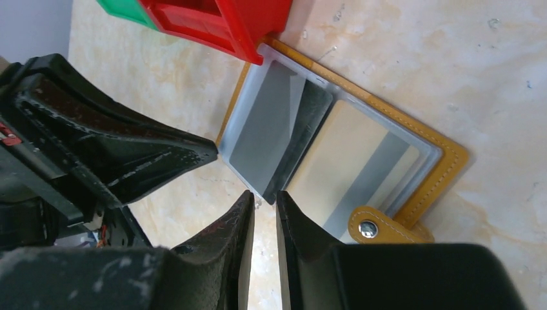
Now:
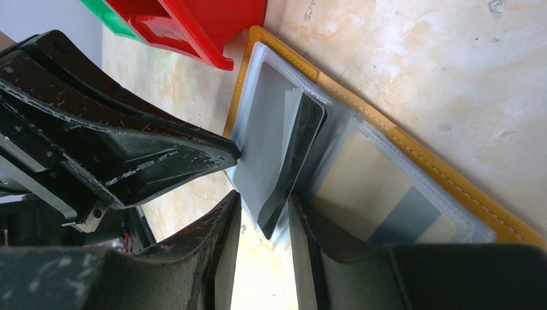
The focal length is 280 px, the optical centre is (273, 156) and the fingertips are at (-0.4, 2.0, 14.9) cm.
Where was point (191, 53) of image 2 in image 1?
[220, 45]
